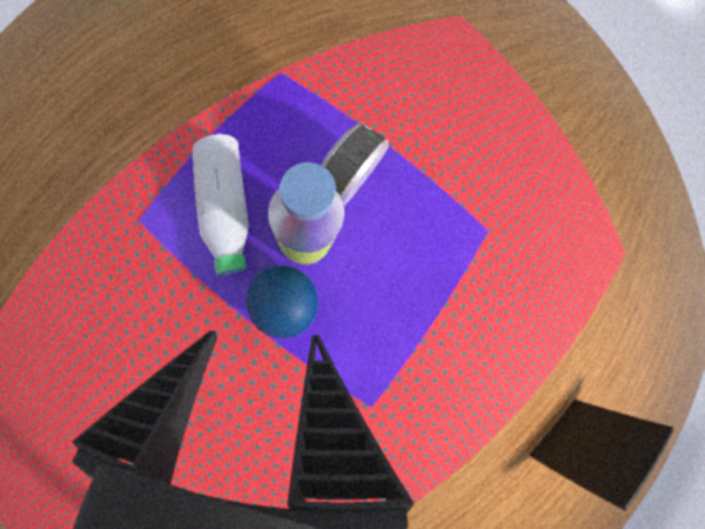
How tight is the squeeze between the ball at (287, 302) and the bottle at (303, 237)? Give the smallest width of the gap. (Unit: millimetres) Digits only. 7
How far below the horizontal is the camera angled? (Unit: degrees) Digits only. 79
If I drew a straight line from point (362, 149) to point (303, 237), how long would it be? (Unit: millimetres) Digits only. 103
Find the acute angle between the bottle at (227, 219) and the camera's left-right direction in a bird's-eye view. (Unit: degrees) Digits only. 77
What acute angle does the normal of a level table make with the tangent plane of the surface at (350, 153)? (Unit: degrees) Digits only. 76
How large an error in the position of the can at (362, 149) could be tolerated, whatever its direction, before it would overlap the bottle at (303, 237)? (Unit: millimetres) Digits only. 10
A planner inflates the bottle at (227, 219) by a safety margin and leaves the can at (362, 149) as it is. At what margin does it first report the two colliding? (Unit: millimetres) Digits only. 68
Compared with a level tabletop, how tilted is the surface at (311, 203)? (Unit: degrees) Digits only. 0
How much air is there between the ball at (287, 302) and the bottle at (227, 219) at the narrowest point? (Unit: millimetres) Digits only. 15
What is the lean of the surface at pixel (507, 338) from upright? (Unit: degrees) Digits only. 90
